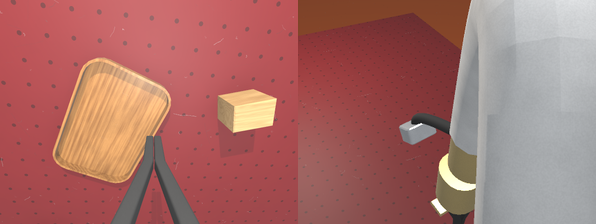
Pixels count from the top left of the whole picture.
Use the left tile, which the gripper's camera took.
Is the block still farther away than 30 millimeters along the line the tool tip is pointing? Yes or no?
Answer: yes
If I wanted my jaws lined up with the block, how far would I slide sideways?
Answer: right: 105 millimeters
